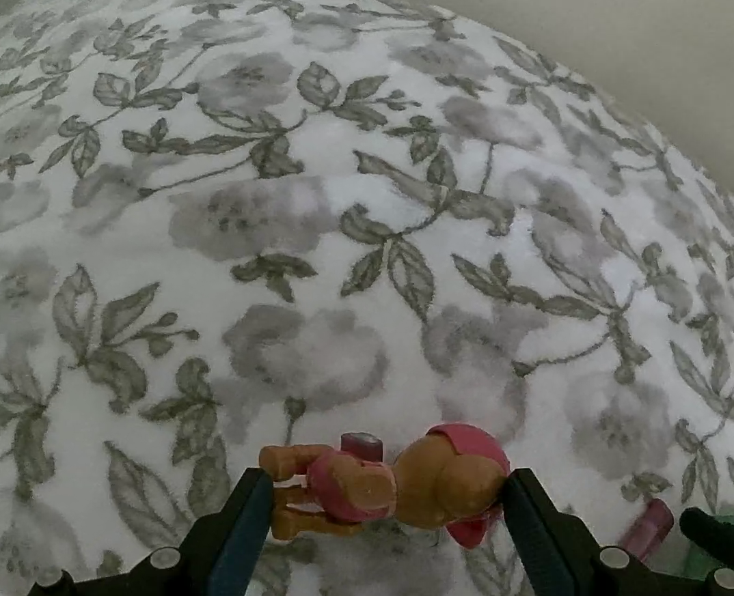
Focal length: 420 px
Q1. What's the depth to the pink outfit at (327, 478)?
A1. 10.0 centimeters

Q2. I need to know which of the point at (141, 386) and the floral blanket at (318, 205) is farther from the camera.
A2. The floral blanket at (318, 205)

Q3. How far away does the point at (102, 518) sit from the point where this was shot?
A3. 12.6 centimeters

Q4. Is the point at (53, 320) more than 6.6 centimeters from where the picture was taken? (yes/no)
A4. Yes

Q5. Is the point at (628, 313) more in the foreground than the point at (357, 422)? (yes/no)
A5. No

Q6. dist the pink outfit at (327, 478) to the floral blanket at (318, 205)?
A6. 12.9 centimeters

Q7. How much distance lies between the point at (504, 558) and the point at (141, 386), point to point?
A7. 16.6 centimeters

